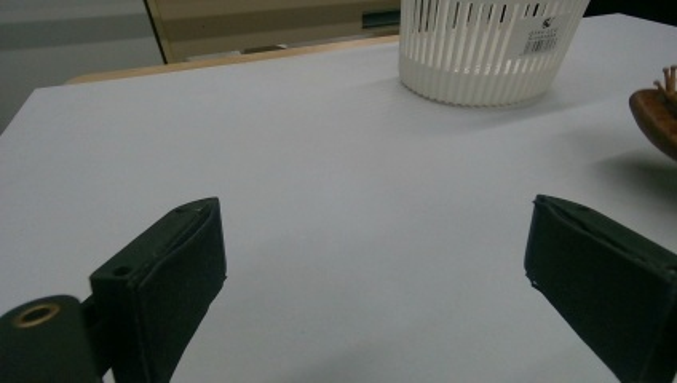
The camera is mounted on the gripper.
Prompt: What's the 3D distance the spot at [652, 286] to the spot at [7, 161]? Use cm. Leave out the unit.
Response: 34.4

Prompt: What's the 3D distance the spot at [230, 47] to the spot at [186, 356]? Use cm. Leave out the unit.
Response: 142.3

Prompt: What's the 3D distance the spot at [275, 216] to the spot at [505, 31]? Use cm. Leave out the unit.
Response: 21.5

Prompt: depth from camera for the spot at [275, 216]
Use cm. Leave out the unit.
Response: 19.8

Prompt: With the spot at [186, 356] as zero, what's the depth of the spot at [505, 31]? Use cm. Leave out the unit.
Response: 12.0

